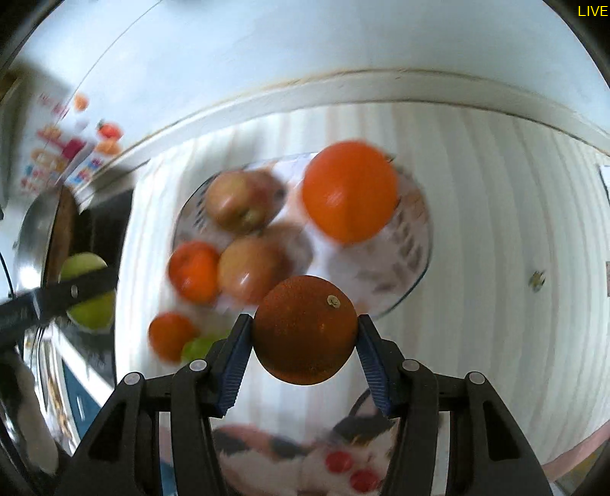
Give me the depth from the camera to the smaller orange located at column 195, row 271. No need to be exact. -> 0.20 metres
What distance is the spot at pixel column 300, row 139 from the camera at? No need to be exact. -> 0.26 metres
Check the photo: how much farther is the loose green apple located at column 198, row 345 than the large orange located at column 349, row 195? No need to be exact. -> 0.05 metres
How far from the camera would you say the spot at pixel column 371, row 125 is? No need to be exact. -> 0.24 metres
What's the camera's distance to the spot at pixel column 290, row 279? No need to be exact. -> 0.12 metres
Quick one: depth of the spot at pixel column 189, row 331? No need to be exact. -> 0.23 metres
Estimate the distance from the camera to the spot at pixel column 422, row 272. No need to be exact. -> 0.17 metres
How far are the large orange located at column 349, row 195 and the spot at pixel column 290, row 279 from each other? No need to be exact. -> 0.07 metres
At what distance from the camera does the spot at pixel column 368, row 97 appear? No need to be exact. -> 0.24 metres
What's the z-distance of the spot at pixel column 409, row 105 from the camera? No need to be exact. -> 0.23 metres
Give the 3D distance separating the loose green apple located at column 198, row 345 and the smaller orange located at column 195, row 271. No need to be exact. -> 0.07 metres
